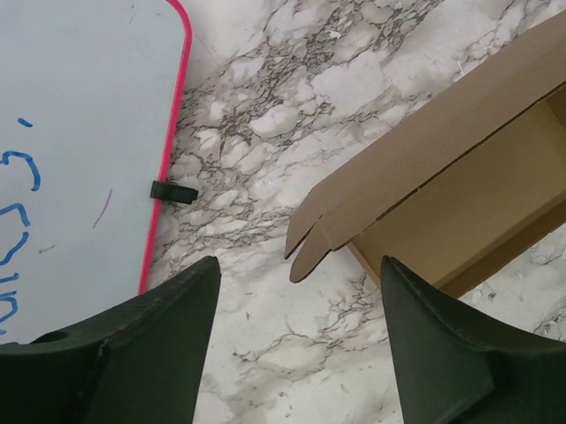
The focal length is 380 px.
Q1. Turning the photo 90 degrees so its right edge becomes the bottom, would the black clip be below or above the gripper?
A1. above

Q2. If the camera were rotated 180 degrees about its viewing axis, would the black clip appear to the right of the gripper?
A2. yes

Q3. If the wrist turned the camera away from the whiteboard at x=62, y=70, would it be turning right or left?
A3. right

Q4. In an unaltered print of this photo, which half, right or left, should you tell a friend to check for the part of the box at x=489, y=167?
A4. right

